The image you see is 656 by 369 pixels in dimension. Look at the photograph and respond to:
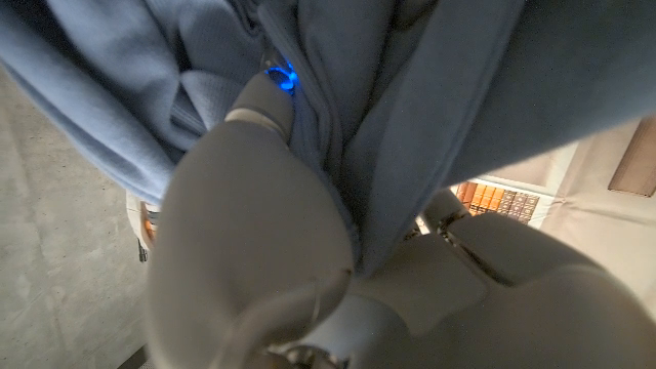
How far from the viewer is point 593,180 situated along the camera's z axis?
15.81 inches

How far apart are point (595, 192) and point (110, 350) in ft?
5.575

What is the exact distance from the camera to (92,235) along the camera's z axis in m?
0.853

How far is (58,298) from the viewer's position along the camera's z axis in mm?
793

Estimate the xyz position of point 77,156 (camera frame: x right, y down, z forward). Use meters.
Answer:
(-0.823, -0.109, 0.760)

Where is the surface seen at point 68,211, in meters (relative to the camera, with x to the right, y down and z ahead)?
(-0.864, 0.062, 0.769)

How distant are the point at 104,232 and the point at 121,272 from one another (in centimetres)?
20.4

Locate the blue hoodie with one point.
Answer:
[410, 92]

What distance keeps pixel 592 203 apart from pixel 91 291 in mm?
1509

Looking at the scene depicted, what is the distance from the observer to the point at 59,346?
83.0 cm

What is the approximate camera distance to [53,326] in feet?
2.618

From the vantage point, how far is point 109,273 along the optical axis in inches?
37.00

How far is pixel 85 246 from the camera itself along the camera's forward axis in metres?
0.838

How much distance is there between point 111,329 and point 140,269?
24.4cm

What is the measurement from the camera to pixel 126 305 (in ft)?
3.442
